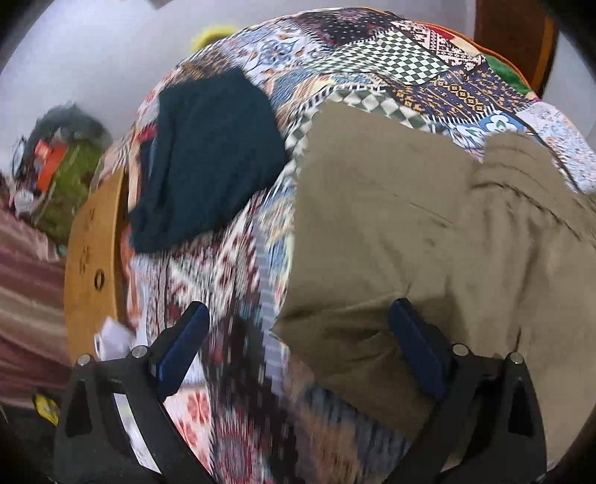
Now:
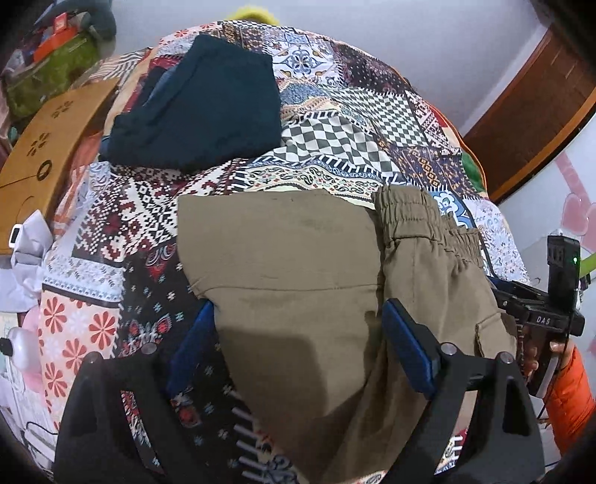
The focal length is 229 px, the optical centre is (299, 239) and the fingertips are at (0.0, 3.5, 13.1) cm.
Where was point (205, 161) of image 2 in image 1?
[227, 212]
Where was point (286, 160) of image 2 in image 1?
[299, 181]
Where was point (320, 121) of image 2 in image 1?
[317, 108]
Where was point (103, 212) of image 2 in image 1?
[159, 305]
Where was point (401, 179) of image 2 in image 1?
[441, 128]
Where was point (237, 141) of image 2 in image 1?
[247, 177]
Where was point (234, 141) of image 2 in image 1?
[244, 178]
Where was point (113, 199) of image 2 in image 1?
[163, 288]
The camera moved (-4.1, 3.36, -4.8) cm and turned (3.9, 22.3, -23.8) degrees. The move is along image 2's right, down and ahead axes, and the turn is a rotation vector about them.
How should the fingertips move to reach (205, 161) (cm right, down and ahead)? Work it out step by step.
In image 1: (227, 212)
Lens distortion: too large to triangulate
Depth by eye ≈ 26.1 cm
Right of the camera ≈ -11.9 cm
Down from the camera ≈ -9.9 cm
From the fingertips = (right, down, depth) − fingertips = (-11.9, -9.9, 26.1) − (0.0, 3.5, 13.1) = (-11.9, -13.4, 13.0) cm
Between the fingers? no
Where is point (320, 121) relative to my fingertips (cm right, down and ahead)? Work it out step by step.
In image 1: (317, 108)
Lens distortion: too large to triangulate
Depth by eye ≈ 28.3 cm
Right of the camera ≈ 2.9 cm
Down from the camera ≈ -16.2 cm
From the fingertips = (right, down, depth) − fingertips = (2.9, -16.2, 28.3) − (0.0, 3.5, 13.1) = (2.9, -19.7, 15.2) cm
Between the fingers? no
